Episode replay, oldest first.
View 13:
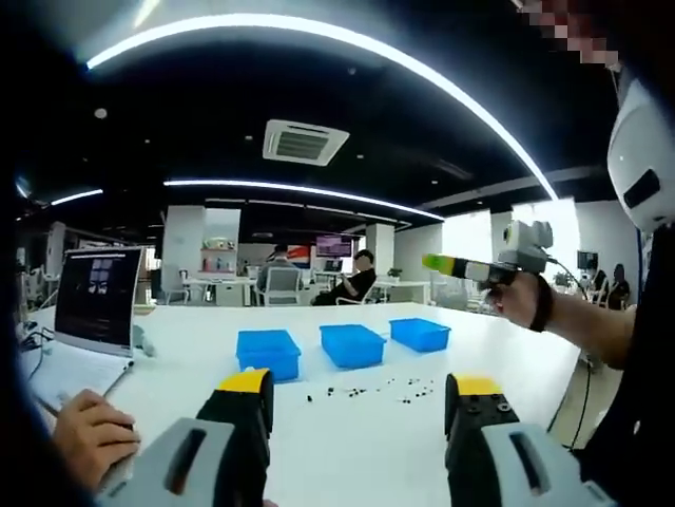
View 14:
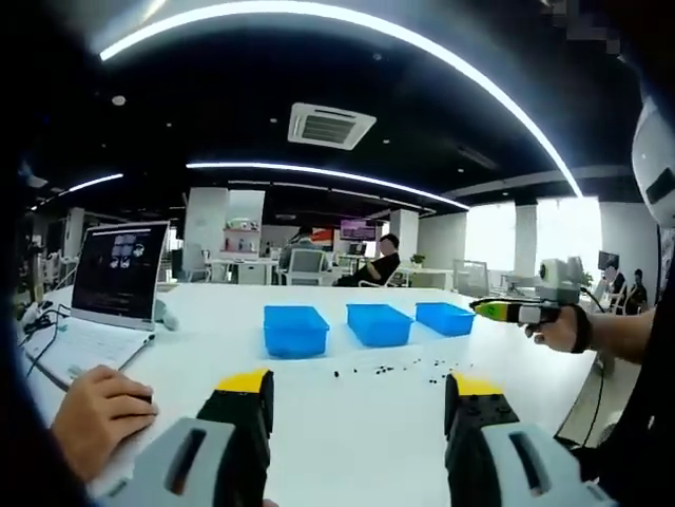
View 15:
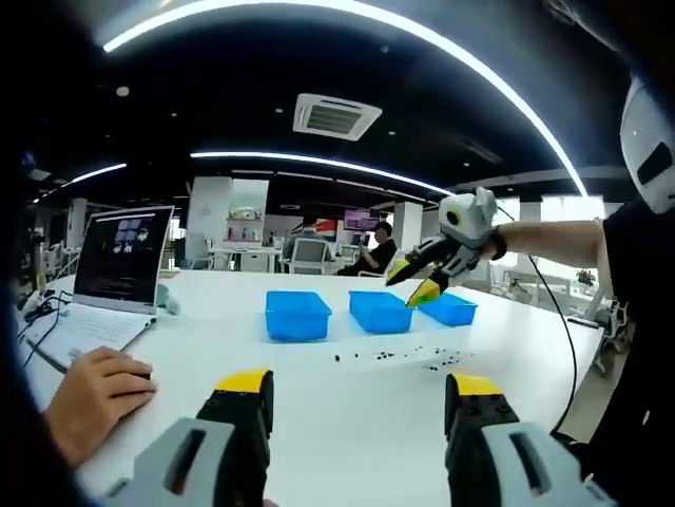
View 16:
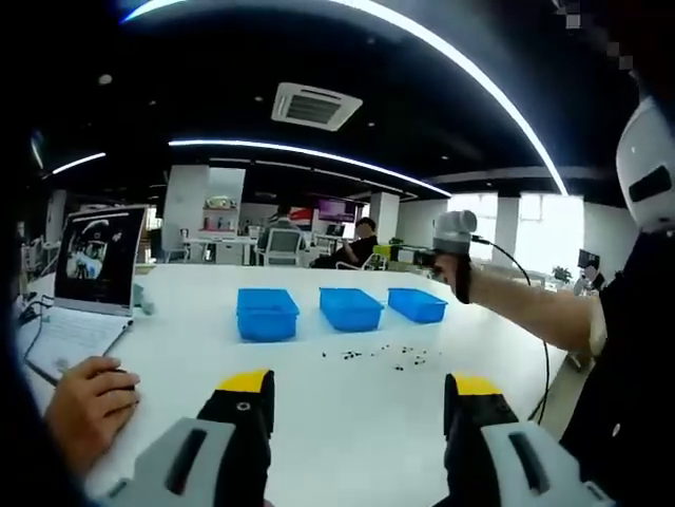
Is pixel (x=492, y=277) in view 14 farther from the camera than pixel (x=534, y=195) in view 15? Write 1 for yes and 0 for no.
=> 1
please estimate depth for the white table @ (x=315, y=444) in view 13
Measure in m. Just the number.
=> 0.20
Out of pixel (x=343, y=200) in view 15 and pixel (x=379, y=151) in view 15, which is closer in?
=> pixel (x=379, y=151) in view 15
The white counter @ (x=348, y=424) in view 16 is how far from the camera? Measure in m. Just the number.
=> 0.21
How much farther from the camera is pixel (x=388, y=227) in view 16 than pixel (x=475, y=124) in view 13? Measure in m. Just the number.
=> 3.24
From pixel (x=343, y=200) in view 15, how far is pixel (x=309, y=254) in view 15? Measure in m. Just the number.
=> 2.46
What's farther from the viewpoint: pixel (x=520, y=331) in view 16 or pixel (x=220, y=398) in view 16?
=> pixel (x=520, y=331) in view 16
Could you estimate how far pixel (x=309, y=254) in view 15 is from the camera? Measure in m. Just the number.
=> 2.81
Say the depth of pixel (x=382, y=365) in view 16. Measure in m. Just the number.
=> 0.34
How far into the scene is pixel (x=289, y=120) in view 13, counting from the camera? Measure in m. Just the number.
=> 1.84
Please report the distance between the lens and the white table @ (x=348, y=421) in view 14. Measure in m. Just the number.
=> 0.21
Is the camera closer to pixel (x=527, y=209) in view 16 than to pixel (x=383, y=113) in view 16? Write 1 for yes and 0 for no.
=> 0
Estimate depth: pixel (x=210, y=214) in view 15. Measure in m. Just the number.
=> 3.99
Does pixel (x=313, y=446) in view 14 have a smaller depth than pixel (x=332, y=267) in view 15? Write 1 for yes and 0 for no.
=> 1
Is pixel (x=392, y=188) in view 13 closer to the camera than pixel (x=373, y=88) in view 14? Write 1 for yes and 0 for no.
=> 0
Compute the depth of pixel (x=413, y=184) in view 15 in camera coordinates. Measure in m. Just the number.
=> 4.45
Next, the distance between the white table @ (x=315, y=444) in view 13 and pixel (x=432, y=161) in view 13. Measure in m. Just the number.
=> 3.33
